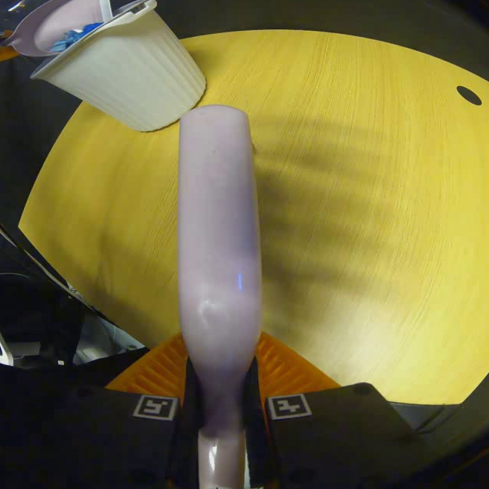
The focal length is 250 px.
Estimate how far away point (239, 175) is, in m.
0.10
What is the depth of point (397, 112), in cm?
20.4
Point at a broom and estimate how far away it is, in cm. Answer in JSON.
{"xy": [218, 262], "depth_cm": 8.9}
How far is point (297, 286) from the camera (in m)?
0.24
